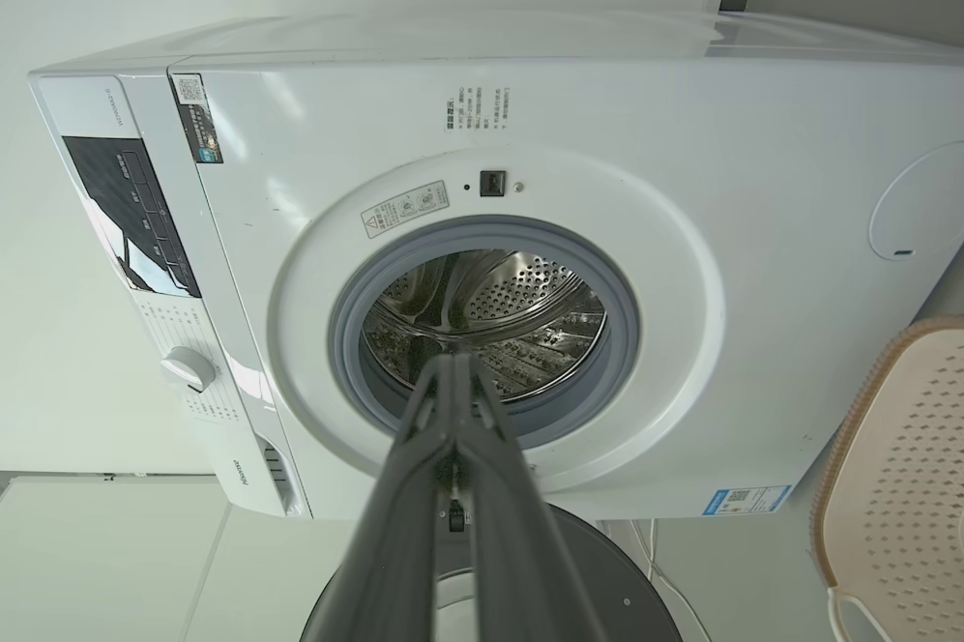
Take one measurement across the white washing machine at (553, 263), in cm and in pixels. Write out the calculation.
True size ≈ 81.3 cm
Edge pixels: (113, 260), (945, 266)
Size in the image = √((945 - 113)² + (266 - 260)²) = 832 px
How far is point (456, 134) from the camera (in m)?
0.369
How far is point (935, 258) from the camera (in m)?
0.440
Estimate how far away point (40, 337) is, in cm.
111.1
